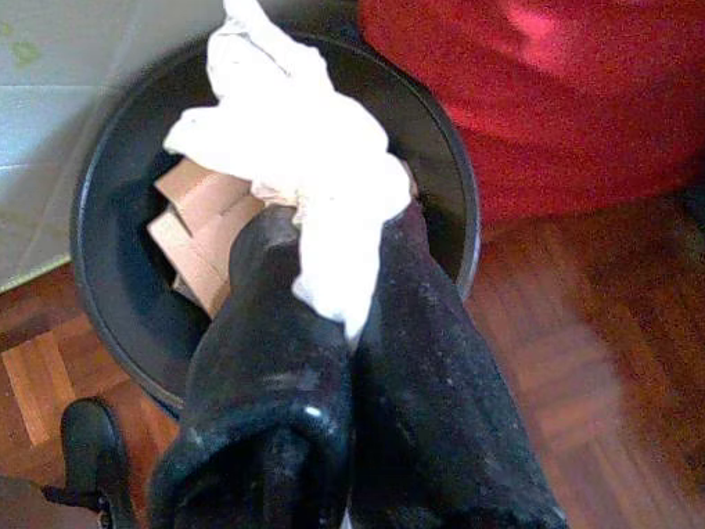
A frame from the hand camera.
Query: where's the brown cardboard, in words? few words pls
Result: inside the black bin
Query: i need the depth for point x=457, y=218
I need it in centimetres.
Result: approx. 38.6 centimetres
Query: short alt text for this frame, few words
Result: Gripper holding crumpled white material over a bin
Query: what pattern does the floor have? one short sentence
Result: It has a parquet pattern of small wooden strips set in different directions.
